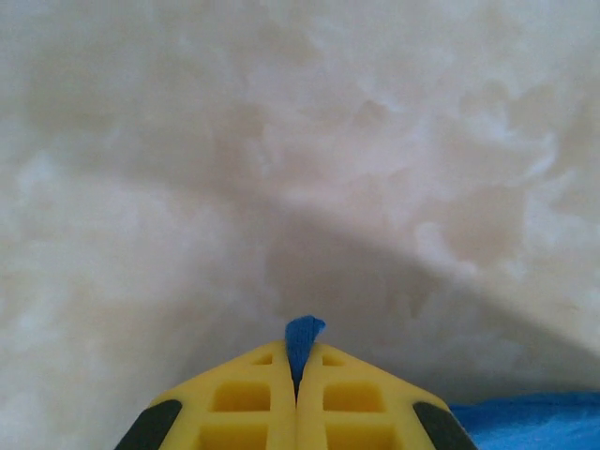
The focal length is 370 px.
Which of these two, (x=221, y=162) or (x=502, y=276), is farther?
(x=502, y=276)

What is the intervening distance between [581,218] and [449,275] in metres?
0.066

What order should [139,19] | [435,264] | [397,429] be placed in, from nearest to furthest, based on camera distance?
[397,429] < [139,19] < [435,264]

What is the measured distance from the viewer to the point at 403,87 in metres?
0.146

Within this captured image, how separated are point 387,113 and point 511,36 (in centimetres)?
6.1

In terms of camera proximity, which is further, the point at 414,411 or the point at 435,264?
the point at 435,264

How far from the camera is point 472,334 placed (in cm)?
16.2

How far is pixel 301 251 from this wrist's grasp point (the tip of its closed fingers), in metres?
0.060

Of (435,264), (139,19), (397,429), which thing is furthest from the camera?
(435,264)

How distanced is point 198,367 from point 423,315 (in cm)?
9.7

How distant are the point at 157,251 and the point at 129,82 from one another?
6.3 centimetres

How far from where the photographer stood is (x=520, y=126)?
0.505ft

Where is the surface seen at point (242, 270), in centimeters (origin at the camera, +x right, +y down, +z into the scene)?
(-2.0, 1.7, 14.6)

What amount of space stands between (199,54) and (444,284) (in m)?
0.135

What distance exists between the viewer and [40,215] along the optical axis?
135 millimetres

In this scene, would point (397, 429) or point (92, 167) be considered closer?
point (397, 429)

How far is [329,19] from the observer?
0.458ft

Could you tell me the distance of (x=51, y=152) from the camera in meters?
0.133

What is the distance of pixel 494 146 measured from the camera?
0.154m

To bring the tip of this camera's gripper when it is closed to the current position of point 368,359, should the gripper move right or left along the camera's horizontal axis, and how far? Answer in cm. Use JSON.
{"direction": "right", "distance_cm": 3.1}

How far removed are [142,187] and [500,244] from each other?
0.490 ft

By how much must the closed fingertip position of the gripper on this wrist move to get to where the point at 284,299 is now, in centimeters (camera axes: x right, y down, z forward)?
(-0.5, -0.5, 5.6)

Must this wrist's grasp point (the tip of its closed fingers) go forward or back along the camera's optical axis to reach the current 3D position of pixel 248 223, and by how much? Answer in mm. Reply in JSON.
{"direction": "forward", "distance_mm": 51}

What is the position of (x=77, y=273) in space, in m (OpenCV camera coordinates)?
(-0.082, 0.017, 0.139)

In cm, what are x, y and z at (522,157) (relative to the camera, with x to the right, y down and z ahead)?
(9.8, -3.0, 15.6)

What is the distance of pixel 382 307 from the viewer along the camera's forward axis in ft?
0.510

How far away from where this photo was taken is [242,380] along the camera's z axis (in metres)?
0.072
